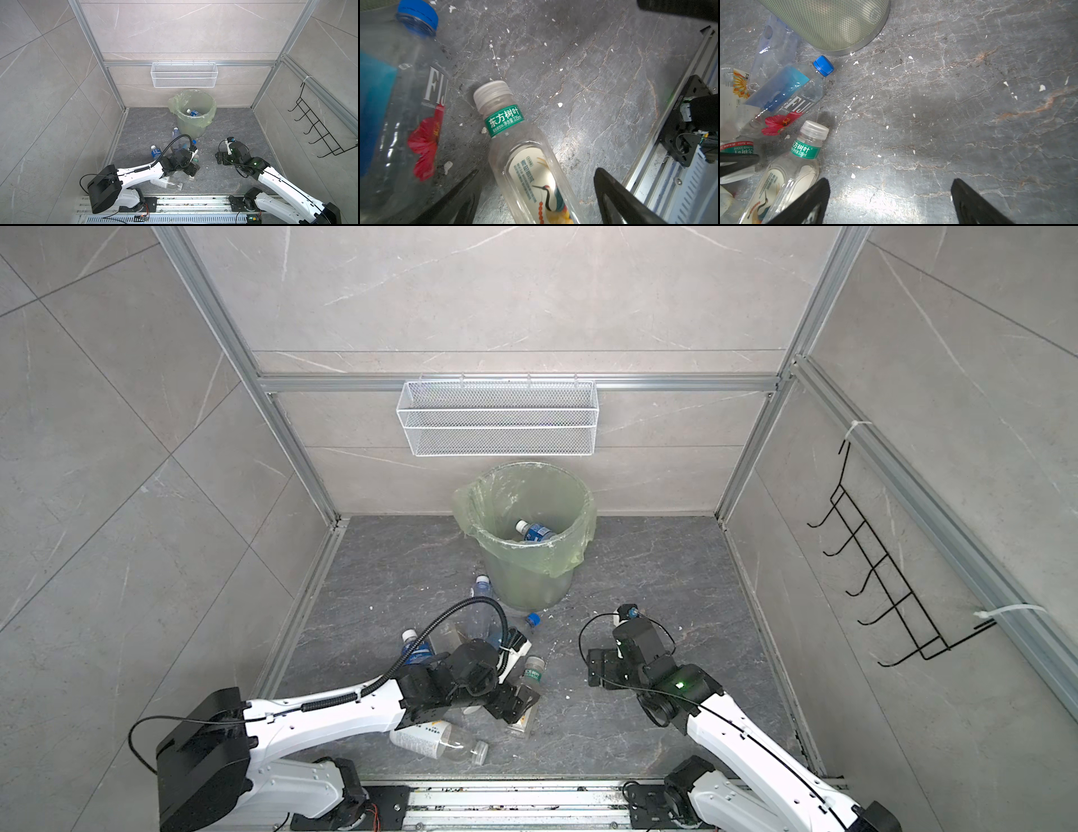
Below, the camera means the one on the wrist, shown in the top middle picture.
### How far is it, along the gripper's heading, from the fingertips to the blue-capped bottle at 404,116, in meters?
0.021 meters

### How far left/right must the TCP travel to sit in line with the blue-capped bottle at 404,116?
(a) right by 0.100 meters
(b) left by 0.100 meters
(b) left by 0.100 meters

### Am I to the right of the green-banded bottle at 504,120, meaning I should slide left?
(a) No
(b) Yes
(b) Yes

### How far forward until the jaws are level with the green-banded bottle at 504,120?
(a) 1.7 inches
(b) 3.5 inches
(a) 1.7 inches

